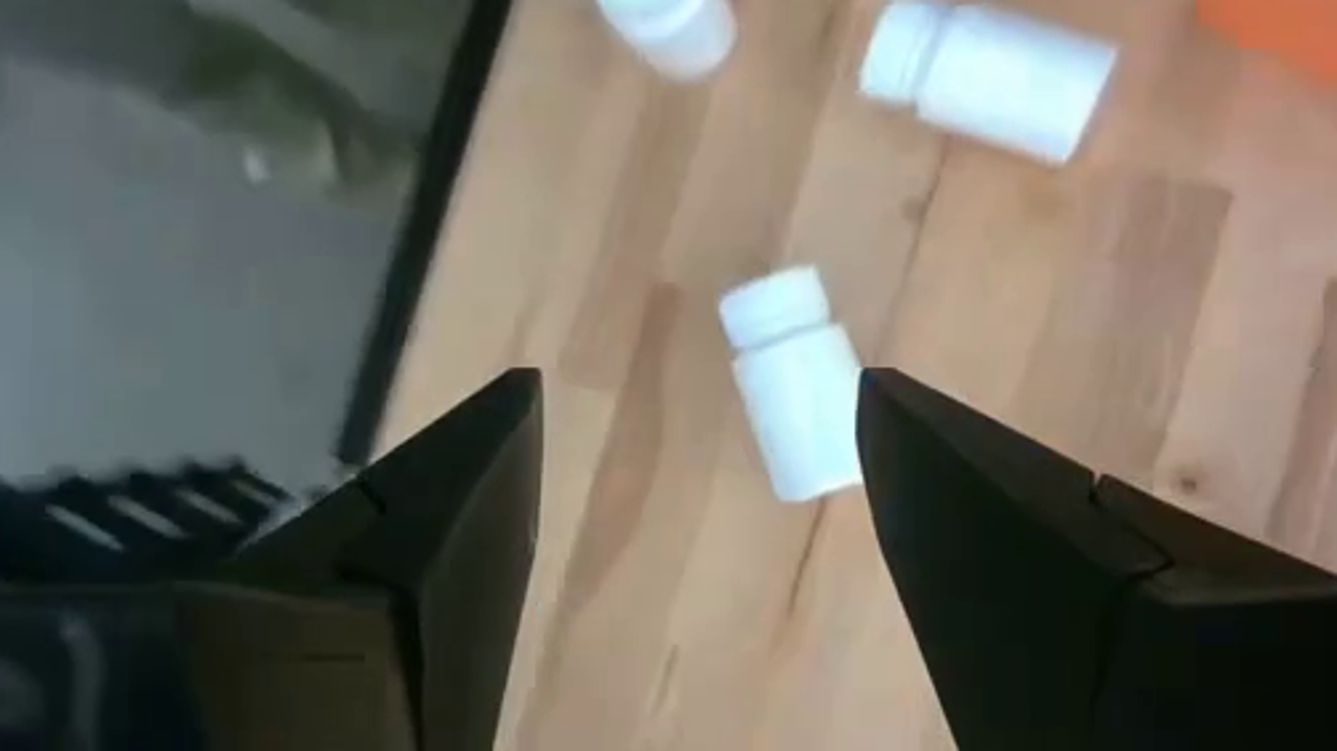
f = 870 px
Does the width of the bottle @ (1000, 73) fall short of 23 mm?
No.

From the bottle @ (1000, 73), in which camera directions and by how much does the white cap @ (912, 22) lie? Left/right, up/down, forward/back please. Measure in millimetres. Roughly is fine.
Left 23 mm; up 19 mm; forward 14 mm.

